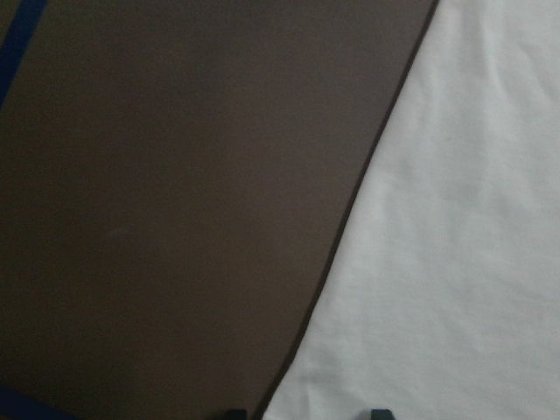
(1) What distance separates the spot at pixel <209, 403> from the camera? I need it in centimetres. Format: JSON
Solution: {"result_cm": 16.3}
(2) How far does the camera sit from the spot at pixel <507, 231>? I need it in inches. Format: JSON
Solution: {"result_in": 6.6}
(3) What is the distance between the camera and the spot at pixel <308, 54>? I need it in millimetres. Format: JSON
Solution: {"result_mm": 171}
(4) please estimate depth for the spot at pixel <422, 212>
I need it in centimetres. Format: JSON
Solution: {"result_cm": 16.9}
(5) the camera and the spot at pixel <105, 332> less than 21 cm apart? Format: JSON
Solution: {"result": true}
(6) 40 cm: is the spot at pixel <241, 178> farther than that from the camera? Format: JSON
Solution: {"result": false}
